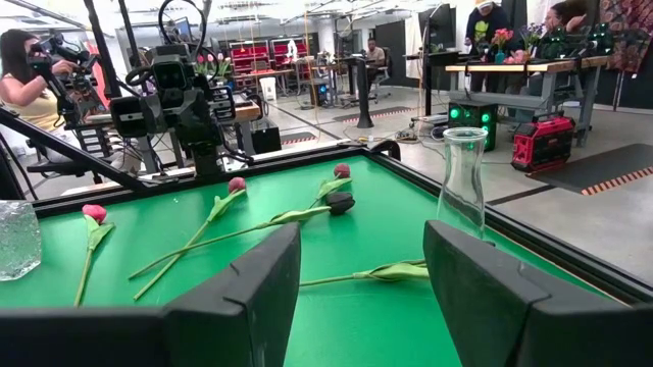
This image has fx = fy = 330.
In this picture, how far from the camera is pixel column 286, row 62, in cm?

Approximately 551 cm.

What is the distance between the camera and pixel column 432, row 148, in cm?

401 cm from the camera.

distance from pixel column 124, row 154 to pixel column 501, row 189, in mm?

2858 mm

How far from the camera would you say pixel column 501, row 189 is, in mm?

Looks like 2782 mm.

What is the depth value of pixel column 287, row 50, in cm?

Looks like 551 cm.

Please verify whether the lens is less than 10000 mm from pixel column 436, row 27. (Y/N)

Y.

